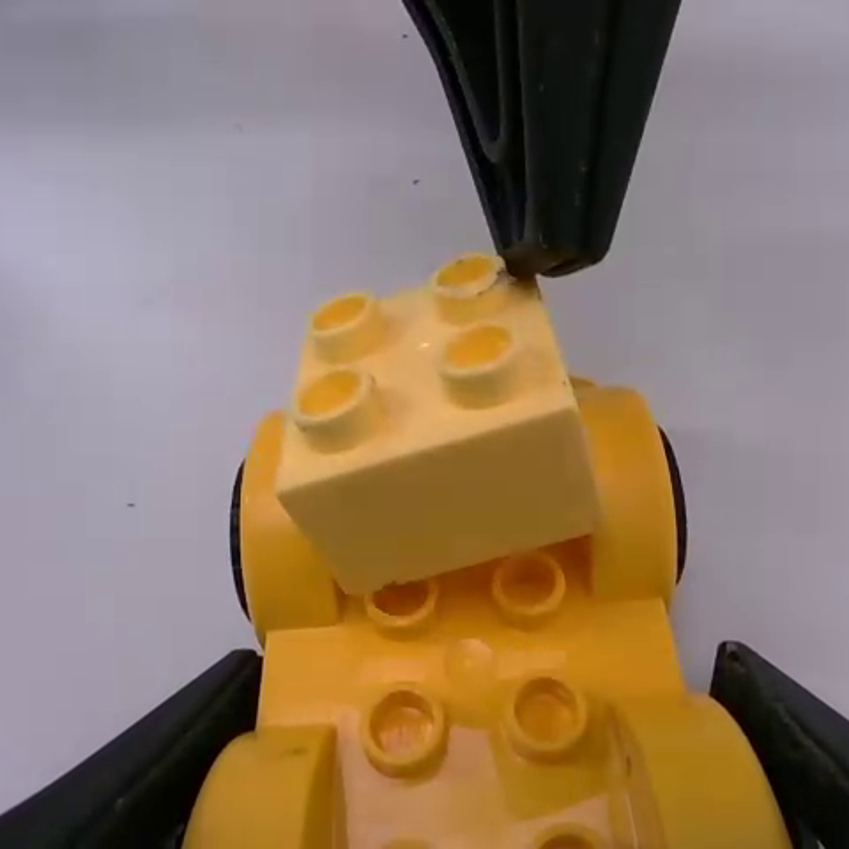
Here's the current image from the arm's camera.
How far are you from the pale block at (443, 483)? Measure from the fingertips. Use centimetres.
3.6 cm
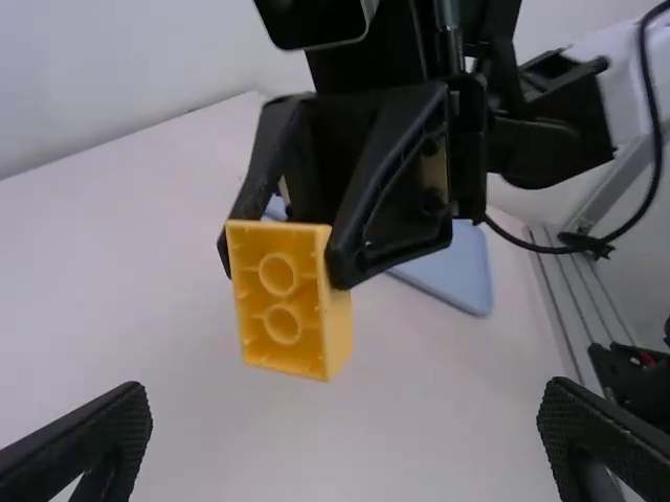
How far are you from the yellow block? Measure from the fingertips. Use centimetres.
3.9 cm
